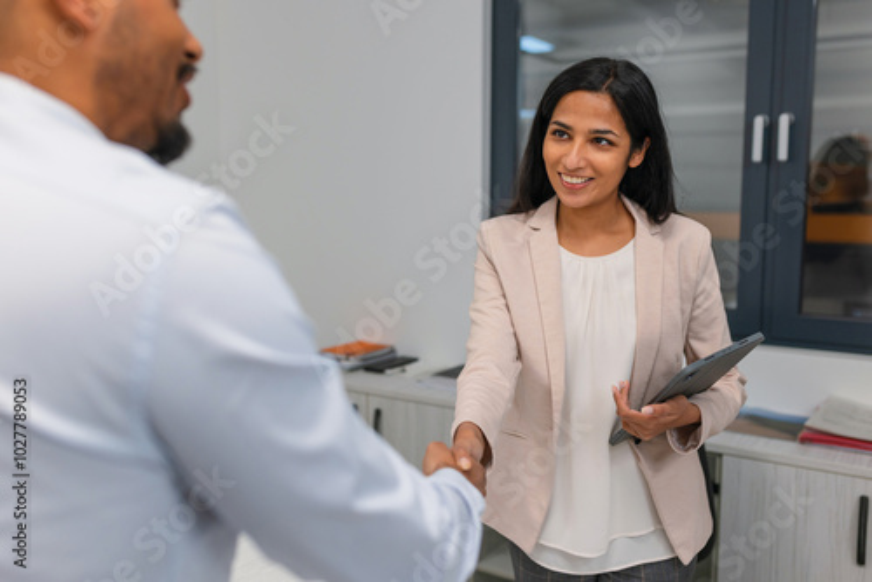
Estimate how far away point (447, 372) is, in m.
2.844
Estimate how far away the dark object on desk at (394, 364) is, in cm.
291.2
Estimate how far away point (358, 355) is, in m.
2.977
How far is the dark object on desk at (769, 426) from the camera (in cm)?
226.0
